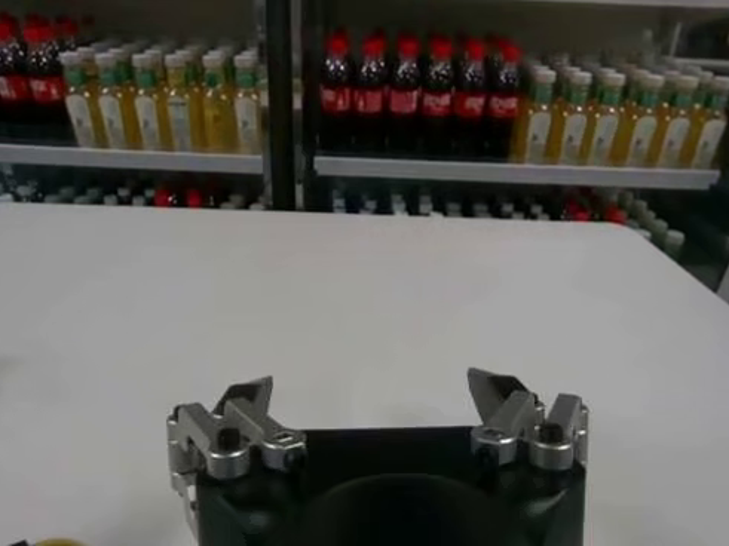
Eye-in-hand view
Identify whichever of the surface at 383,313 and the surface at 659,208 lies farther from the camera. the surface at 659,208
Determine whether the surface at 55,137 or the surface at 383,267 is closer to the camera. the surface at 383,267
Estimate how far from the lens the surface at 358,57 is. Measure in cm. 102.7 cm
